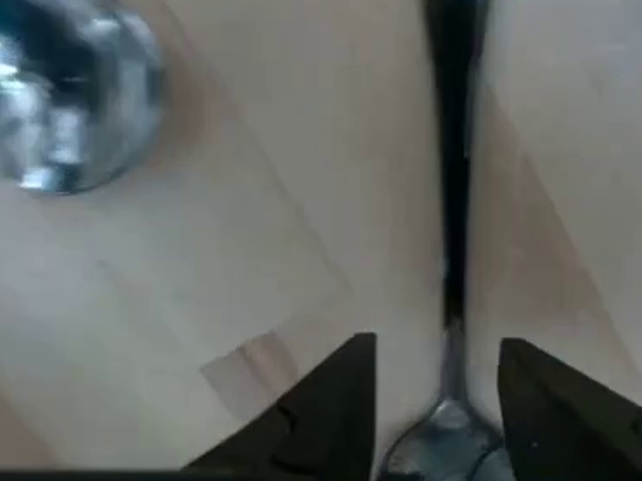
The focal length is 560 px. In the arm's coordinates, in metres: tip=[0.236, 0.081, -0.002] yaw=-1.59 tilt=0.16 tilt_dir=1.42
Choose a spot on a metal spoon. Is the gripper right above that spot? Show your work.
Metal spoon: at (47, 70)
Going straight down, the gripper lands at: (445, 334)
Gap right in the image ~ -0.066 m
Gap up in the image ~ 0.054 m
Image right, in the arm's axes = (cos(yaw), sin(yaw)) = (cos(-1.59), sin(-1.59)) = (-0.019, -1.000)
Image up, in the arm's axes = (-sin(yaw), cos(yaw)) = (1.000, -0.019)
Move = gap right * image right + gap up * image up = -0.066 * (-0.019, -1.000) + 0.054 * (1.000, -0.019) = (0.055, 0.065) m
New position = tip + move = (0.236, 0.081) + (0.055, 0.065) = (0.291, 0.146) m
Length of the move = sqrt(0.055**2 + 0.065**2) = 0.085 m
Lined up (within 0.02 m)? 0.085 >= 0.02, so no
